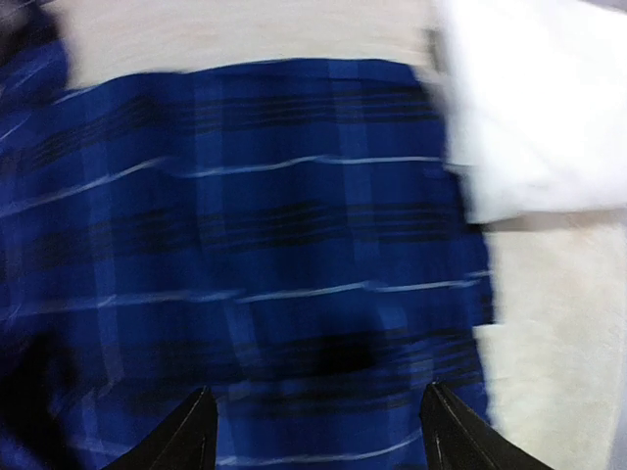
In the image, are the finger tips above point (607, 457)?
Yes.
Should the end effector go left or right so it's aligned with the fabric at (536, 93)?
Right.
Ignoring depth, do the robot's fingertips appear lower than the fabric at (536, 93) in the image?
Yes.
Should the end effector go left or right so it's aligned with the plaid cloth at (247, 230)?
Left.
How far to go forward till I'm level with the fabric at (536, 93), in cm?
17.5 cm.
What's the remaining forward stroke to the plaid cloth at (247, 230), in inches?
6.7 in.
